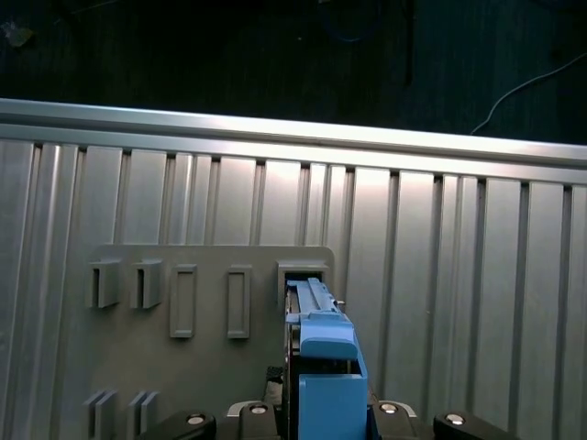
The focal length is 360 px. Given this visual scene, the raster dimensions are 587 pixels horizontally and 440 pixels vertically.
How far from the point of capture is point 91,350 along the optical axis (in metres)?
0.30

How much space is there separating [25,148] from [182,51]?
96.3 cm

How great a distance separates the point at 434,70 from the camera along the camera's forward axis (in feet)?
3.73

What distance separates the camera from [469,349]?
318 mm

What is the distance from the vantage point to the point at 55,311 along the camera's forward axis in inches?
12.24

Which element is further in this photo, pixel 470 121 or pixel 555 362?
pixel 470 121

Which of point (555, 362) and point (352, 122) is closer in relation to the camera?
point (555, 362)

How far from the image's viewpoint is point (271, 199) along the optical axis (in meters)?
0.32

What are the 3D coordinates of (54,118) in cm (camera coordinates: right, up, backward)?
(-21.0, 9.3, -31.5)

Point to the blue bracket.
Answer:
[323, 362]

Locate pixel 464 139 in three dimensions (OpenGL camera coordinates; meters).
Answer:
(0.152, 0.076, -0.321)

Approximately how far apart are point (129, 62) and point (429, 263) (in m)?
1.18

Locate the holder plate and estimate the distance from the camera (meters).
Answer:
(211, 366), 0.303 meters

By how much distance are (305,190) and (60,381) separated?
0.27m

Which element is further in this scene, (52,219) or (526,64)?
(526,64)

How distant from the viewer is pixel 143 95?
1132 millimetres

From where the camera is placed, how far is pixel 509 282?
32.1 cm

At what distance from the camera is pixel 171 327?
0.966ft

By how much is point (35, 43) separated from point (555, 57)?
166.4 cm
